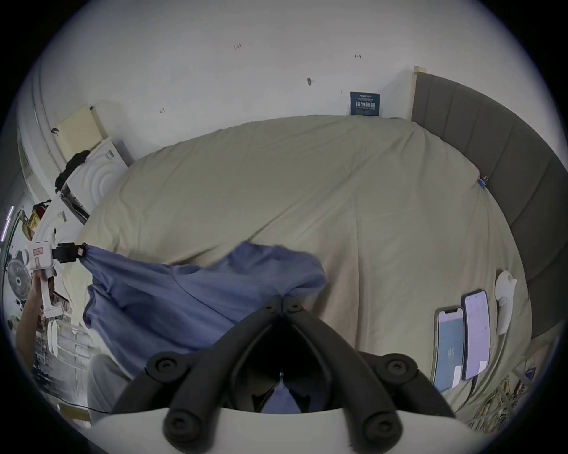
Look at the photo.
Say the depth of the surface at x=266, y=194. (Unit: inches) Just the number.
14.9
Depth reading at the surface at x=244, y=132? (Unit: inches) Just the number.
27.0
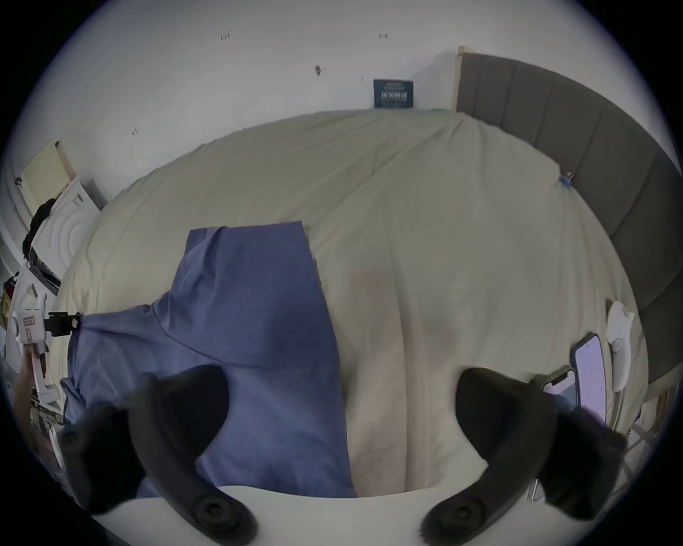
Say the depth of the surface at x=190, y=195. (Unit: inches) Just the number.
13.2
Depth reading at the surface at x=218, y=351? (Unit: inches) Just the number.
7.4
